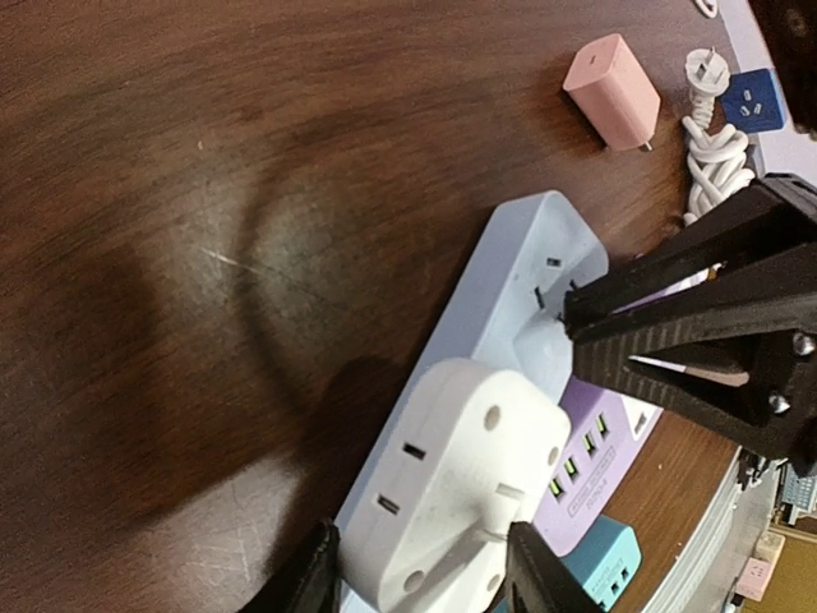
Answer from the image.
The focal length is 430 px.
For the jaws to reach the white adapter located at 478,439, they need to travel 0.4 inches to the right, 1.1 inches up and 0.2 inches forward.
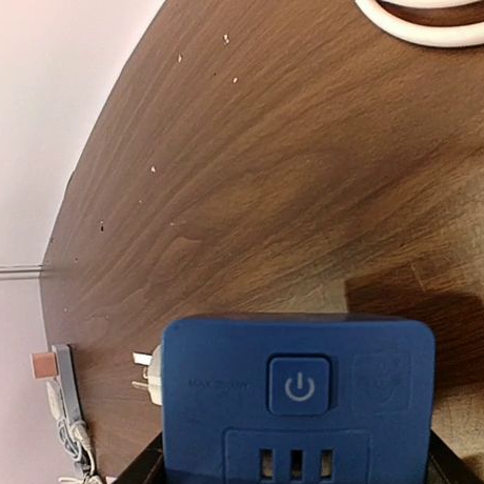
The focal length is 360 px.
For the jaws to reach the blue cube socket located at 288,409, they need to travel 0.0 inches to the left, 1.2 inches up and 0.6 inches back.
